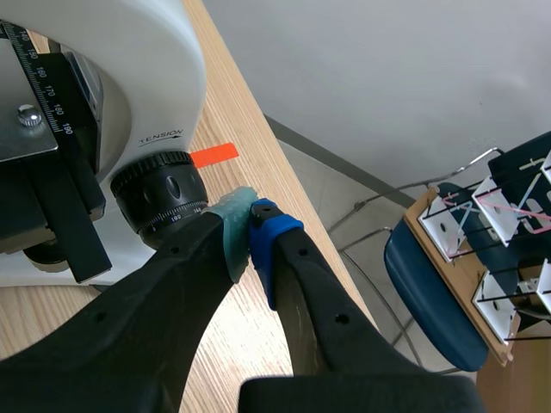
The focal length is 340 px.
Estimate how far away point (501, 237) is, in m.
0.841
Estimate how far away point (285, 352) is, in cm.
36.3
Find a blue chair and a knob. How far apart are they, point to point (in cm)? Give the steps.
Blue chair: pixel (431, 293), depth ≈ 92.0 cm
Knob: pixel (164, 201), depth ≈ 20.3 cm
Gap across the image ≈ 54.4 cm
Depth gap = 92.0 − 20.3 = 71.7 cm
Total distance = √(gap across the image² + depth gap²) = √(54.4² + 71.7²) = 90.0 cm
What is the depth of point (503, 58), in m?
0.915
